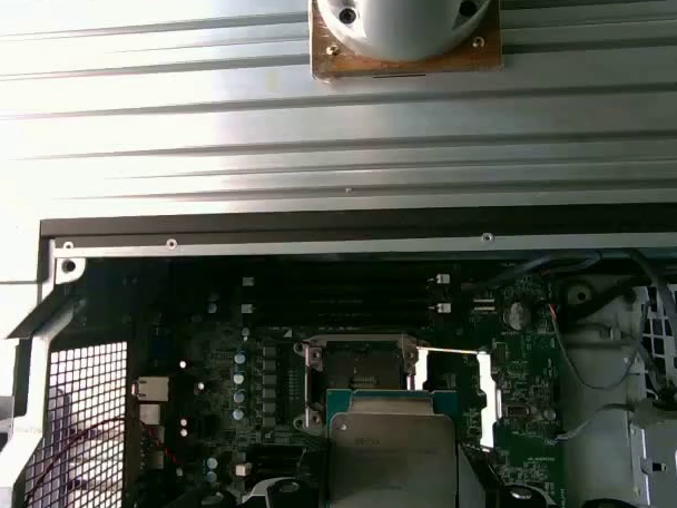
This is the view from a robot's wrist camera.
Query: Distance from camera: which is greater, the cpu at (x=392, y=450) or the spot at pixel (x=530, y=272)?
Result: That's the spot at pixel (x=530, y=272).
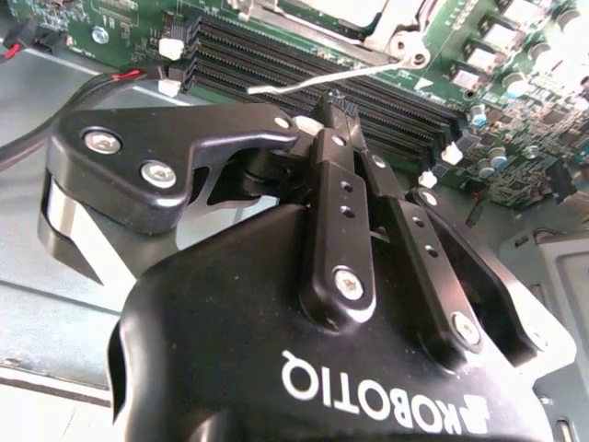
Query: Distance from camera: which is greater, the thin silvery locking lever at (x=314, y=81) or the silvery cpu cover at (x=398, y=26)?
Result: That's the thin silvery locking lever.
